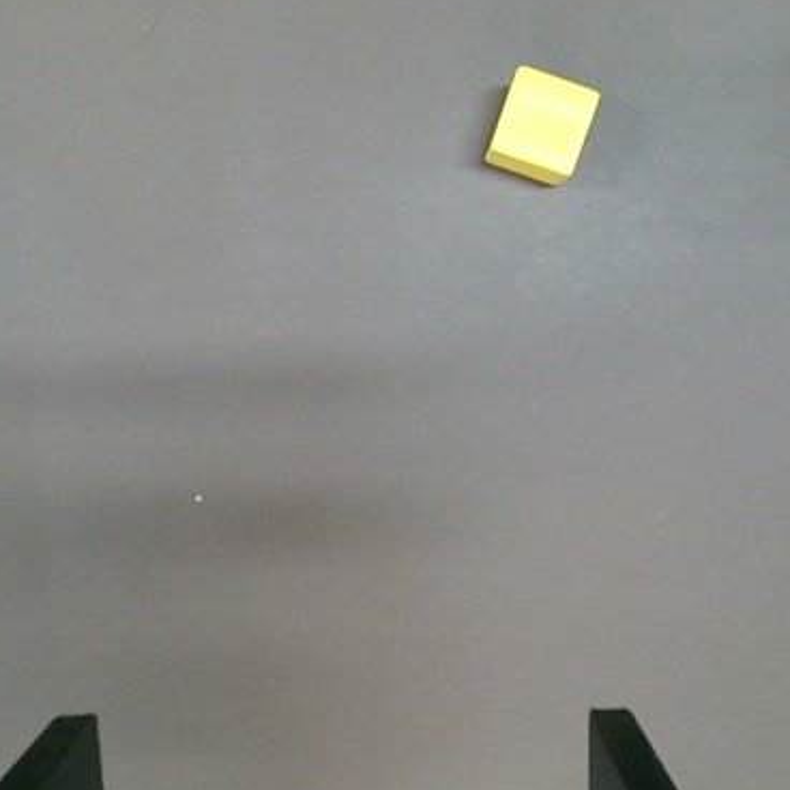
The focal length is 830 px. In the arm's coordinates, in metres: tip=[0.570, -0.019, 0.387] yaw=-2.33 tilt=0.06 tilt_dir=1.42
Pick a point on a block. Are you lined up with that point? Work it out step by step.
Block: at (542, 123)
Spot straight below the gripper: (409, 423)
Gap right in the picture ≈ 0.080 m
Gap up in the picture ≈ 0.182 m
Picture right, in the arm's axes = (cos(yaw), sin(yaw)) = (cos(-2.33), sin(-2.33)) = (-0.688, -0.725)
Picture up, in the arm's axes = (-sin(yaw), cos(yaw)) = (0.725, -0.688)
Move = gap right × picture right + gap up × picture up = 0.080 × (-0.688, -0.725) + 0.182 × (0.725, -0.688) = (0.077, -0.183) m
Target = tip + move = (0.570, -0.019) + (0.077, -0.183) = (0.647, -0.202) m
Length of the move = √(0.077² + (-0.183)²) = 0.199 m
Lined up (within 0.02 m)? 0.199 ≥ 0.02, so no
